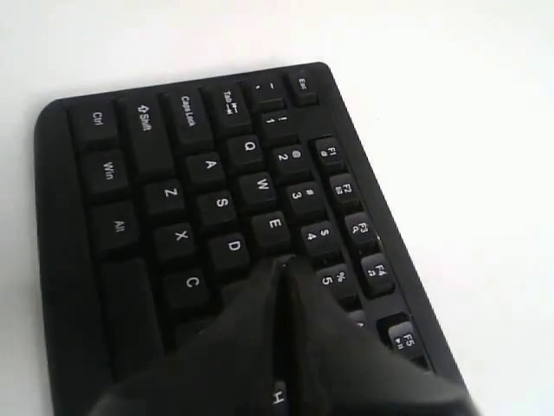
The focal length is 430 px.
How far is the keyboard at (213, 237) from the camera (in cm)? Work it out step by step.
Real size ≈ 14.4 cm
Edge pixels: (40, 252), (393, 222)
Apparent size = sqrt((393 - 40)^2 + (252 - 222)^2) = 354 px
Distance = focal length * real size / apparent size = 430 * 14.4 / 354 = 17.5 cm
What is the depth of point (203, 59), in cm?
22.5
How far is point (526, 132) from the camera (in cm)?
25.1
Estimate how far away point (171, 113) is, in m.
0.19
